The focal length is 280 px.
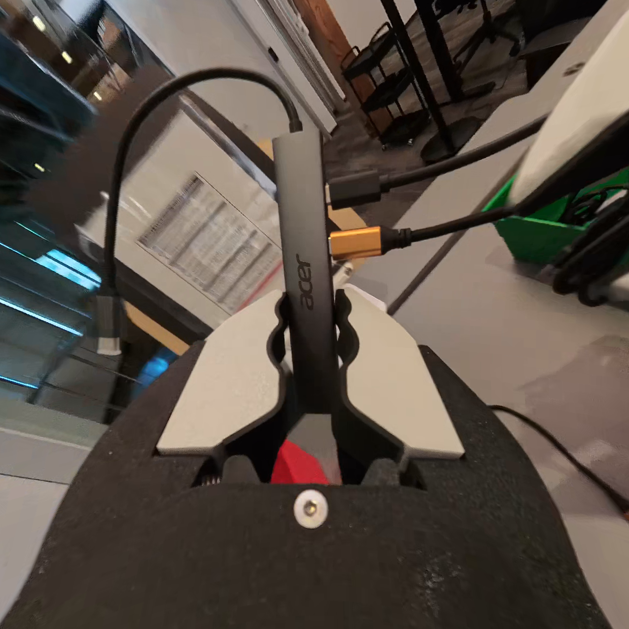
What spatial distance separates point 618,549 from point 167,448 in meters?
0.361

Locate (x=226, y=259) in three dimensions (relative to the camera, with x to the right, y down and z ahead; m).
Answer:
(-0.128, -0.081, 0.410)

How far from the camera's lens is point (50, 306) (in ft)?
15.282

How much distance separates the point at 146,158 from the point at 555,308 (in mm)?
553

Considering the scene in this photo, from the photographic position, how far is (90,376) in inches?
153.54

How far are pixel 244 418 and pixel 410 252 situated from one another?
1.844 feet

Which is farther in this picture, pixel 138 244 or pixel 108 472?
pixel 138 244

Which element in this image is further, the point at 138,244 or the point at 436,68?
the point at 436,68

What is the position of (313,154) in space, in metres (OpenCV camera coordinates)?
(0.000, -0.066, 0.115)

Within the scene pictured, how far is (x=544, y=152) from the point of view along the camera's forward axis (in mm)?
65

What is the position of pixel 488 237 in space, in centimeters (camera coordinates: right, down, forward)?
(29.1, -13.0, 46.9)

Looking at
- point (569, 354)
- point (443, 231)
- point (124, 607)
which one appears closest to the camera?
point (124, 607)

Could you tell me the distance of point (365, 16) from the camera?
3.907 metres

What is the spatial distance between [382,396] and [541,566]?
1.57 inches

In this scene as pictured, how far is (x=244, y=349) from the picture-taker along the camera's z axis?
90 millimetres

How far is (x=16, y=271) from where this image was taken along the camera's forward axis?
474.5 centimetres

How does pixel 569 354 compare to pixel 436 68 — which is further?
pixel 436 68

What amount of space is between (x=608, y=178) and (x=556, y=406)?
25.7 centimetres

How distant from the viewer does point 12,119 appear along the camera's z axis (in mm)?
3502

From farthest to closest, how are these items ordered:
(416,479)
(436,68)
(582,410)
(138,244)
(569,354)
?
(436,68), (138,244), (569,354), (582,410), (416,479)

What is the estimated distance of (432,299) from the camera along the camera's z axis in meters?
0.473

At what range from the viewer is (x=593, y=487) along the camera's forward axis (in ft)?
0.833

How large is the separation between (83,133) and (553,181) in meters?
0.572
